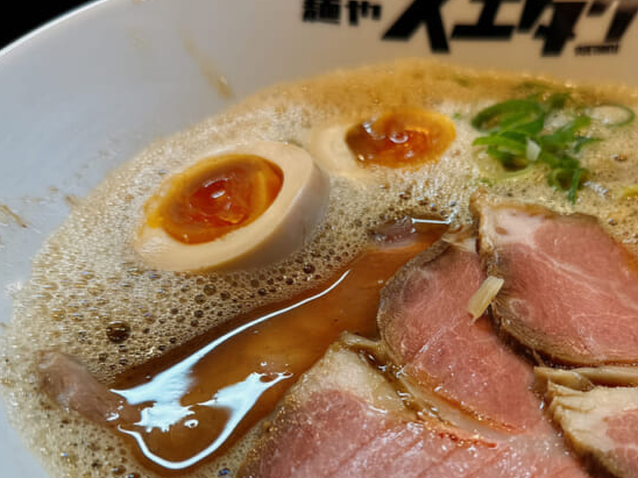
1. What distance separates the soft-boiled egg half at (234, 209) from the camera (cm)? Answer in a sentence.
It's roughly 26.6 cm from the lens.
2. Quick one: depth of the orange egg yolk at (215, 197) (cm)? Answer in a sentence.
I'd say 26.8 cm.
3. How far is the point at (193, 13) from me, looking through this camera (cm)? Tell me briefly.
Depth: 28.5 cm.
